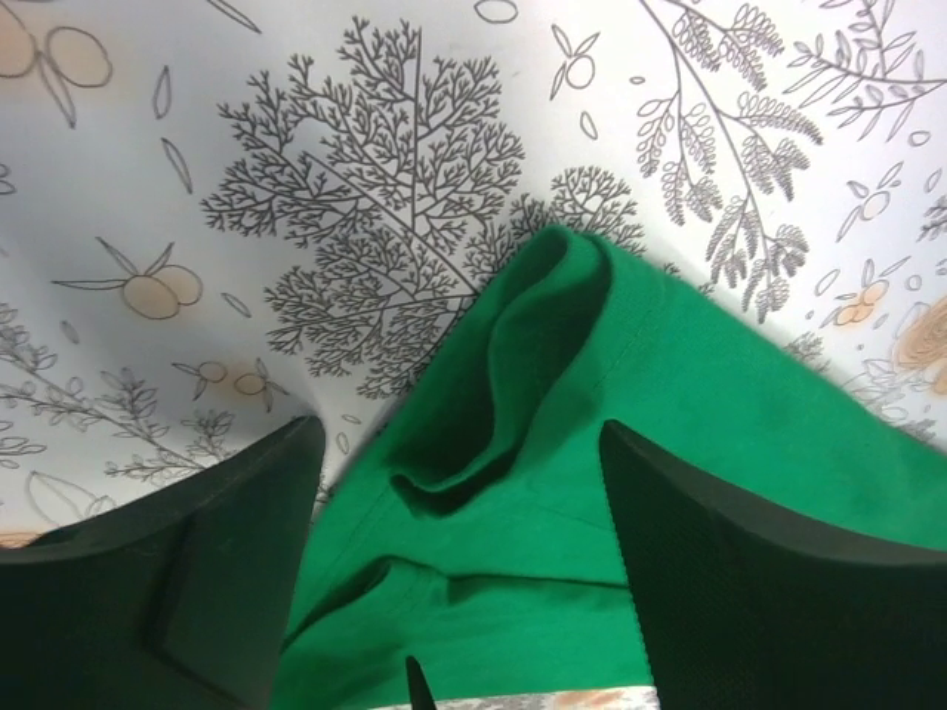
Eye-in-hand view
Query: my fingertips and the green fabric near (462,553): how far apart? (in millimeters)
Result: roughly 80 mm
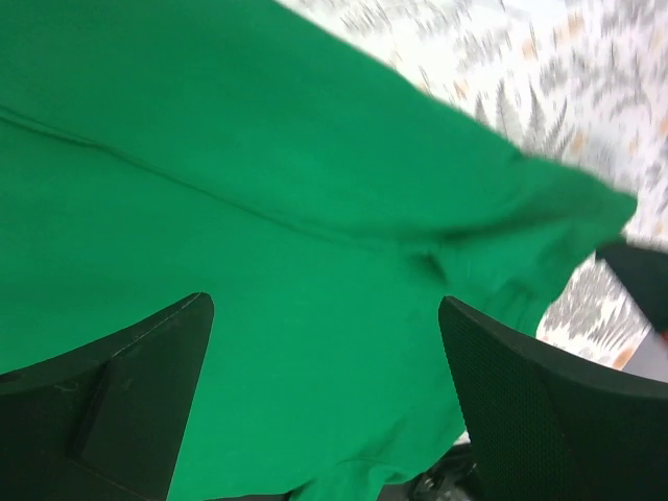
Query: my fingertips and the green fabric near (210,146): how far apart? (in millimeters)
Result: roughly 118 mm
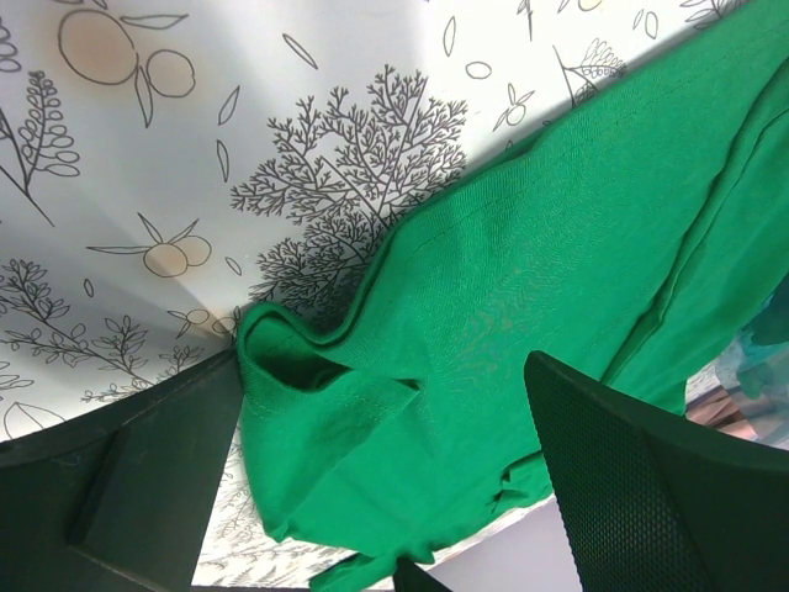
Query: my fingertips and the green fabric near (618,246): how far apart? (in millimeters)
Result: roughly 113 mm
